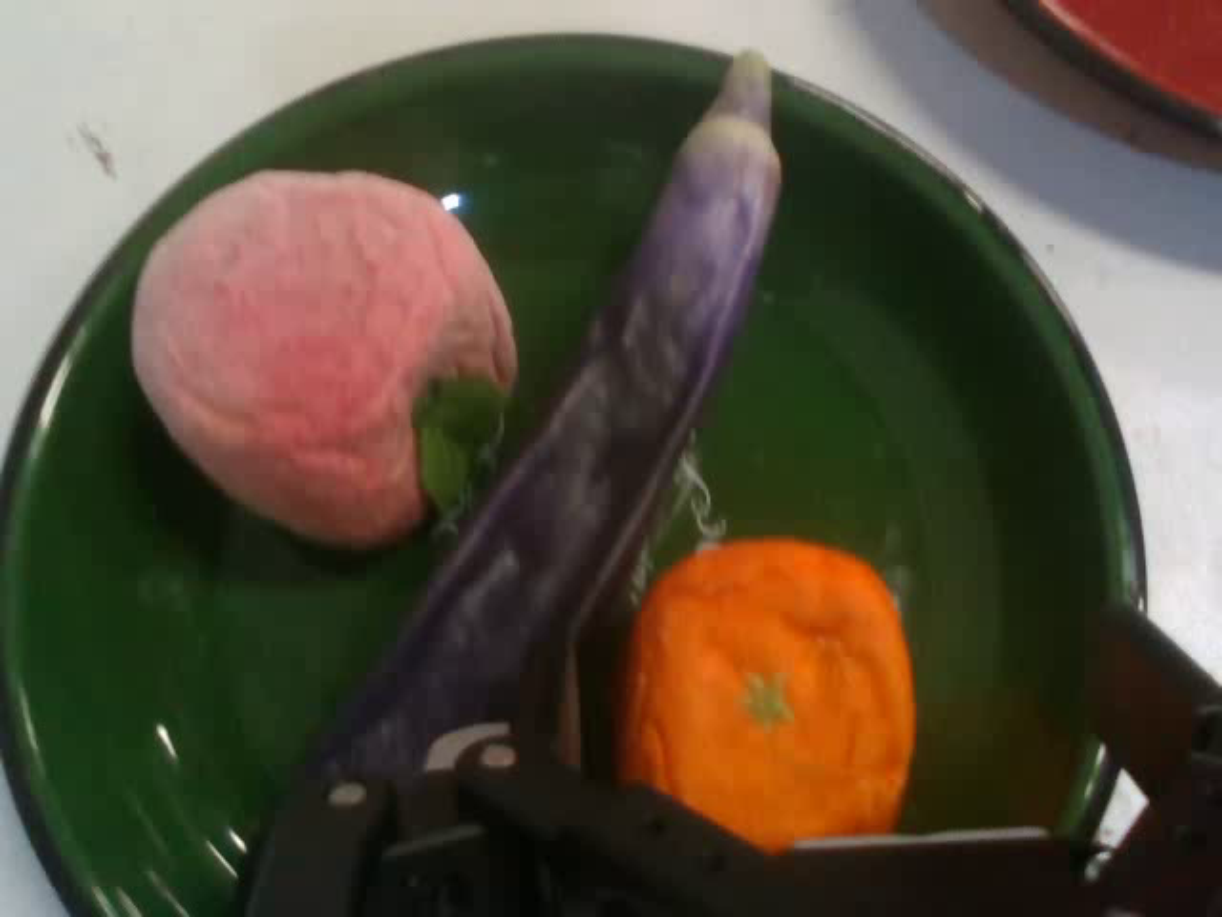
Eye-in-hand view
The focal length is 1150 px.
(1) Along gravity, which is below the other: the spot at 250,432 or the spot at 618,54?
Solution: spot at 618,54
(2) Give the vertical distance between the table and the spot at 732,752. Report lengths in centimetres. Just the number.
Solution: 4.7
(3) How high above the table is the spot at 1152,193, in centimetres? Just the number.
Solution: 0.0
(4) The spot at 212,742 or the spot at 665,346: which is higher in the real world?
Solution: spot at 665,346
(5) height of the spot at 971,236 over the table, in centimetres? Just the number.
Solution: 3.0
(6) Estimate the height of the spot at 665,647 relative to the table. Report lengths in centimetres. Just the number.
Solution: 4.6
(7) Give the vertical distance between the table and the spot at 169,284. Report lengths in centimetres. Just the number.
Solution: 5.5
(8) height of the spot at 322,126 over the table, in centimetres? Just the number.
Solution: 2.8
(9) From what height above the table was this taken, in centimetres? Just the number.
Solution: 24.5
